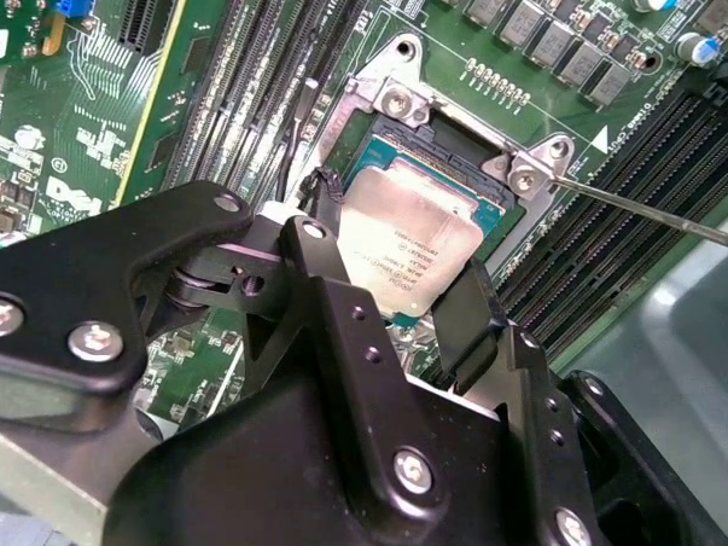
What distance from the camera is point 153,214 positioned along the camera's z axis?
3.60 inches

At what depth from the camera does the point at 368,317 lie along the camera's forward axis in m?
0.088

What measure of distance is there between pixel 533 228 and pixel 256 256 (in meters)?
0.101

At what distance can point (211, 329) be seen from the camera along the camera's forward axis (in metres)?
0.194

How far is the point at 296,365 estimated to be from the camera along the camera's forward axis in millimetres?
93

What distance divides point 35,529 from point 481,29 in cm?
27.8

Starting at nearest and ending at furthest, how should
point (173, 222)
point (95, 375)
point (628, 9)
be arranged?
point (95, 375)
point (173, 222)
point (628, 9)

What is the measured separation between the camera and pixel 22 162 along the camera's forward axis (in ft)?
0.525

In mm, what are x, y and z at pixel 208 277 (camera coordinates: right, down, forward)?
(-34, 1, 105)

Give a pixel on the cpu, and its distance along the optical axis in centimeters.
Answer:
(408,242), 14.9 centimeters

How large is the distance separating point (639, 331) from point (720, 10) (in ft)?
0.334

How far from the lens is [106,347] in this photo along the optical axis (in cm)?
6.3

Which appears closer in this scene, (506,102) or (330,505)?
(330,505)

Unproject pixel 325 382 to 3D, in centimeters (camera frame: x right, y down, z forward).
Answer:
(-0.6, 1.7, 7.7)

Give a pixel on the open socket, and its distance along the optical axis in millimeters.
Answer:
[440, 146], 149 millimeters

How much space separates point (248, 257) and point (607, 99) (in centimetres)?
11.0

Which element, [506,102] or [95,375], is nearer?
[95,375]

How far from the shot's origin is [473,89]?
0.142m

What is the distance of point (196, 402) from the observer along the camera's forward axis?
0.712 feet
